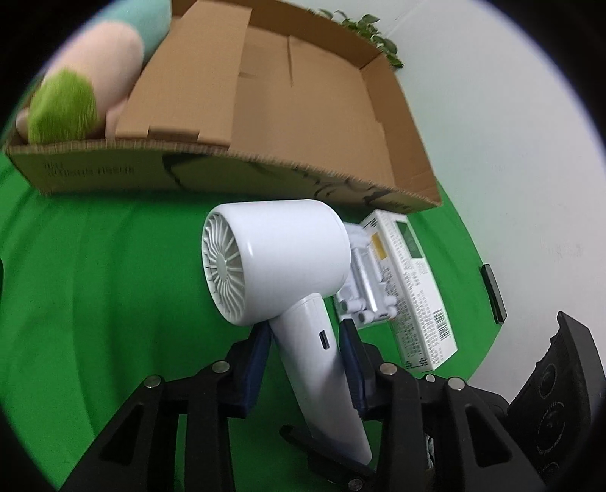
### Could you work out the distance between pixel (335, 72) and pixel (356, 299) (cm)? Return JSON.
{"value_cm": 35.4}

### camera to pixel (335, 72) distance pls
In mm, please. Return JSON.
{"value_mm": 286}

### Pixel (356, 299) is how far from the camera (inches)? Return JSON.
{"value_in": 7.2}

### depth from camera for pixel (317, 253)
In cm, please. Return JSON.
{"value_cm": 10.4}

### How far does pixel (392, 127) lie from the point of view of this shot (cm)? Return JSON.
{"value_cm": 29.6}

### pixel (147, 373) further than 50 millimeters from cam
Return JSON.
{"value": true}

